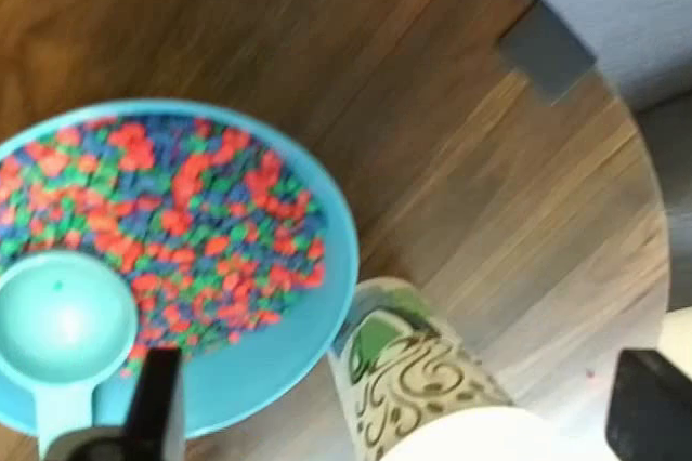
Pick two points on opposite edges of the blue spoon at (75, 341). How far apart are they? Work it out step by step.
Real span ≈ 6.1 cm
Edges: (6, 376), (138, 310)
Span in the image = sqrt((138 - 6)^2 + (376 - 310)^2) = 148 px
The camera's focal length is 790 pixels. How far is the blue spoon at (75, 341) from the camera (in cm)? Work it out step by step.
Distance from the camera = focal length * real span / span in the image = 790 * 6.1 / 148 = 32.6 cm
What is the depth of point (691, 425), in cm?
13.2
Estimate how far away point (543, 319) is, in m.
0.481
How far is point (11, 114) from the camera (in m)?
0.324
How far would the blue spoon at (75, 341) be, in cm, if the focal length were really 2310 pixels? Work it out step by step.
Distance from the camera = focal length * real span / span in the image = 2310 * 6.1 / 148 = 95.2 cm
